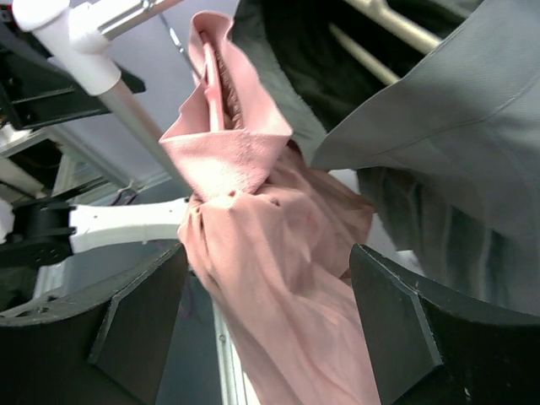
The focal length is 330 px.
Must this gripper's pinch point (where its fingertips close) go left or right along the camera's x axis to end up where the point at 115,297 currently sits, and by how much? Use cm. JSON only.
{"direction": "left", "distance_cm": 3.6}

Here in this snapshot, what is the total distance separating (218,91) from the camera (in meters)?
0.244

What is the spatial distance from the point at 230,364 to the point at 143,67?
596mm

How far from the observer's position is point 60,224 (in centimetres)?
51.2

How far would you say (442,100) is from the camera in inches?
7.01

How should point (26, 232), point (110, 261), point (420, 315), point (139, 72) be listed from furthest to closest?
1. point (110, 261)
2. point (139, 72)
3. point (26, 232)
4. point (420, 315)

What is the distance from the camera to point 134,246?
81.6 cm

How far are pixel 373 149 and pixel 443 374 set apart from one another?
19.5 centimetres

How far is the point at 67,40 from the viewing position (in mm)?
205

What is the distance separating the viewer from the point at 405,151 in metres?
0.228

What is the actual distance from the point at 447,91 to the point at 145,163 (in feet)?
2.681

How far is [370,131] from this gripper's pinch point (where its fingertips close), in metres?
0.126

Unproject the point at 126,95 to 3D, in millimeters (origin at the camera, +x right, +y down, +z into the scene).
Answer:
(-104, -77, 242)

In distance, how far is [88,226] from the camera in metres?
0.525

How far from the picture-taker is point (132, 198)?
0.899 m

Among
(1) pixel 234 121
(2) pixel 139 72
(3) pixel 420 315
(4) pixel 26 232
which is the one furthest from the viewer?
(2) pixel 139 72

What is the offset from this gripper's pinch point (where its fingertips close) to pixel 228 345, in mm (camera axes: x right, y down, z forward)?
(-71, 246, 458)

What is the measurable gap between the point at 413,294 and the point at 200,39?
238 millimetres

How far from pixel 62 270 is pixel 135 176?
0.304 m

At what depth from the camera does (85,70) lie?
218 mm

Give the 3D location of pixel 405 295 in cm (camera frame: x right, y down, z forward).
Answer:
(3.5, 2.4, 8.5)

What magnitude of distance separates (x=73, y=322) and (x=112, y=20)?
19.4 centimetres

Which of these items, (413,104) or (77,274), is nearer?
(413,104)

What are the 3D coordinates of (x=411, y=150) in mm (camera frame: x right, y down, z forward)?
(97, -35, 225)

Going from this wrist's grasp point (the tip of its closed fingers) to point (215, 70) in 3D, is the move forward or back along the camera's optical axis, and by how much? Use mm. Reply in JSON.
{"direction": "forward", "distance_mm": 98}

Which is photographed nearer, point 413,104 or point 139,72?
point 413,104

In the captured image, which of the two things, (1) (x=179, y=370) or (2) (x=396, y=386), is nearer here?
(2) (x=396, y=386)
